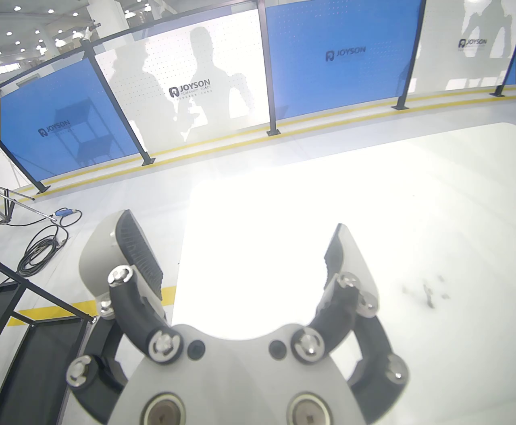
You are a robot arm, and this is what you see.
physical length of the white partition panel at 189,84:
140 cm
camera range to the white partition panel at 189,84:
175 cm
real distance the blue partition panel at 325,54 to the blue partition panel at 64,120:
265 cm
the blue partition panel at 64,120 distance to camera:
184 cm
